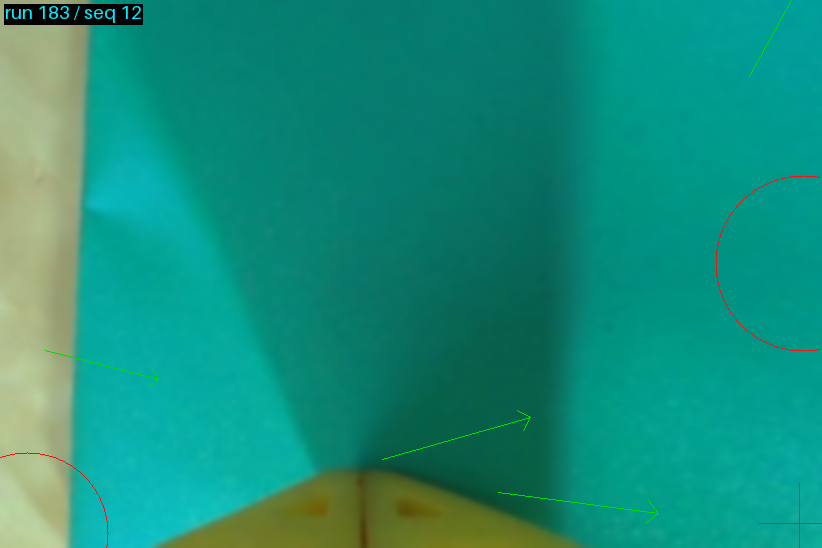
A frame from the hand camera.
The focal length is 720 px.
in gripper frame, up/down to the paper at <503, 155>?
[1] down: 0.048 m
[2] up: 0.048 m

2

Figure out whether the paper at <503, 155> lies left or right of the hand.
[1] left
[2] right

2

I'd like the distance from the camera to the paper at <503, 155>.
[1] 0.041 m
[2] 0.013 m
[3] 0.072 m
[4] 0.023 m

3

